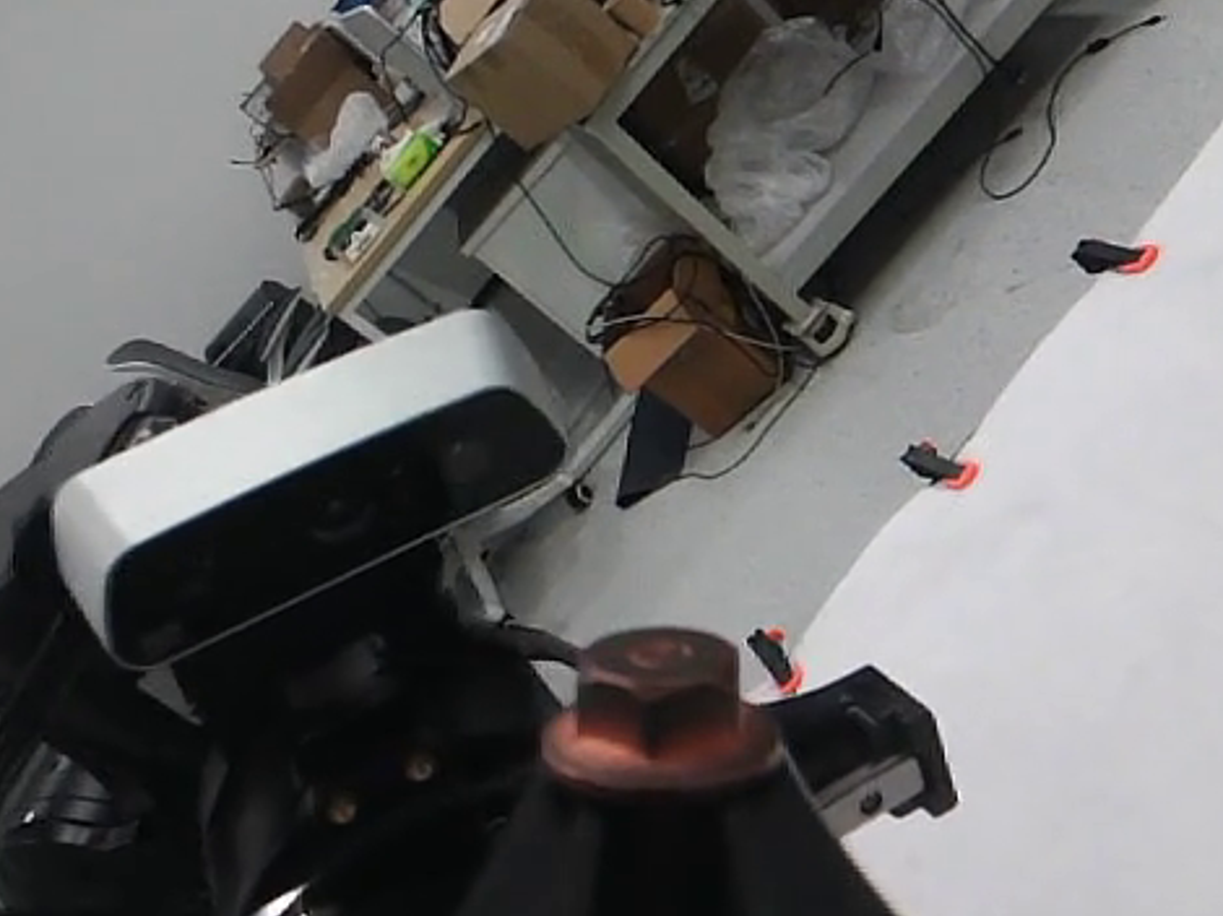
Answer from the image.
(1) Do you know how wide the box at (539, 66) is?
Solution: ~27.3 centimeters.
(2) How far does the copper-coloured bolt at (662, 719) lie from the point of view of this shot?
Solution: ~9.8 centimeters.
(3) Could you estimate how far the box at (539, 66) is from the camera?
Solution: ~205.3 centimeters.
